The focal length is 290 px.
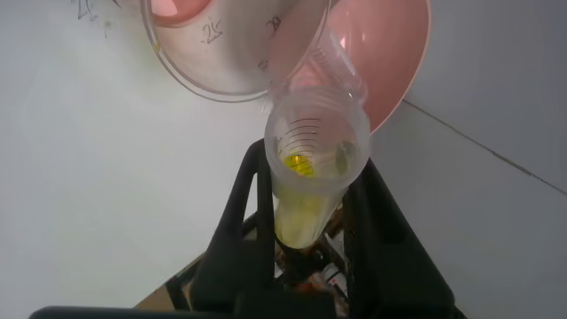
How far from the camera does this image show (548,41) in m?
0.23

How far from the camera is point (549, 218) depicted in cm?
33.2

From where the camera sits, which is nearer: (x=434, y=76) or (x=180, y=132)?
(x=180, y=132)

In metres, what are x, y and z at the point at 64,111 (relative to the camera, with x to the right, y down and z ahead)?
(-0.143, -0.034, 0.188)

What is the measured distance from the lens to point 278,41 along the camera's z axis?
223 mm

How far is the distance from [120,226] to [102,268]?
0.198 feet

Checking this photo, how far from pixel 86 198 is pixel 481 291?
50.6 cm

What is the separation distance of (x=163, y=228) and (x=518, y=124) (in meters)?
0.39

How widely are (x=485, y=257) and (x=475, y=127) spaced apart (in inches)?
7.42

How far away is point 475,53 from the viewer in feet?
0.95

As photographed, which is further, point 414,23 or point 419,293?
point 414,23

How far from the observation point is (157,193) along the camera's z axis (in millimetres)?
275

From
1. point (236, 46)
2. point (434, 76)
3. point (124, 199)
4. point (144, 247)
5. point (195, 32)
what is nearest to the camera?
point (195, 32)

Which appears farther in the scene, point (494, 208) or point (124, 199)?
point (494, 208)

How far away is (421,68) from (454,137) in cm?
10.8

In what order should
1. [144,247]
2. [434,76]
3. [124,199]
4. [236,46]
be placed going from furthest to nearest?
[434,76] → [144,247] → [124,199] → [236,46]

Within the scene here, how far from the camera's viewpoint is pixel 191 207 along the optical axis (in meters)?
0.32

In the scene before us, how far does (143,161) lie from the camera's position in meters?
0.24

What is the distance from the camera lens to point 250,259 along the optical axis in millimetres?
76

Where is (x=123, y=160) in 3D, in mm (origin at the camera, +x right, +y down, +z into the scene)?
(-129, -1, 234)

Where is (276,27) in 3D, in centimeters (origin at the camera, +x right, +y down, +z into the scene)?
(-0.4, -11.3, 23.9)

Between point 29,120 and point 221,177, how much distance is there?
0.556ft

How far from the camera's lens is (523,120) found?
0.963 feet
